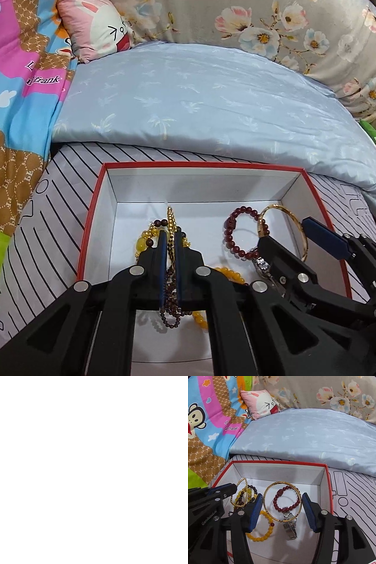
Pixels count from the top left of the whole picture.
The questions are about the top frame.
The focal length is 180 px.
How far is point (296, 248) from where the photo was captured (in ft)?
0.637

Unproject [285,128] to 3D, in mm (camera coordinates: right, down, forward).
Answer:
(193, -115, 308)

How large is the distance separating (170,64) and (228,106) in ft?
1.020

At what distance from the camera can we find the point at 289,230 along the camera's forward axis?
20.9cm

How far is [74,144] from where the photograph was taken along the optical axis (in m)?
0.255

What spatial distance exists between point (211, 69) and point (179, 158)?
0.417m

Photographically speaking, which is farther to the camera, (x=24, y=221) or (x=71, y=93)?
(x=71, y=93)

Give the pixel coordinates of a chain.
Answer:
[170,221]

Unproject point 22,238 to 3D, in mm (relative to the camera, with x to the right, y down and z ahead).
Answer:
(-199, 62, 146)

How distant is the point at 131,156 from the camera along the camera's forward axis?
0.250 metres

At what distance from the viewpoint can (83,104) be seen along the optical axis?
27.0cm

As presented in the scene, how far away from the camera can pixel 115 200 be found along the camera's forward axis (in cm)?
19.5

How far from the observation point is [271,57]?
0.732 meters

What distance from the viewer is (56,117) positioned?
239 millimetres

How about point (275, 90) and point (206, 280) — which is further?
point (275, 90)

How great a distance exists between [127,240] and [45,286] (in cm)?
10.8

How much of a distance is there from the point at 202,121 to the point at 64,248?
25.7 centimetres

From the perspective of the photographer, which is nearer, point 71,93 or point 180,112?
point 180,112
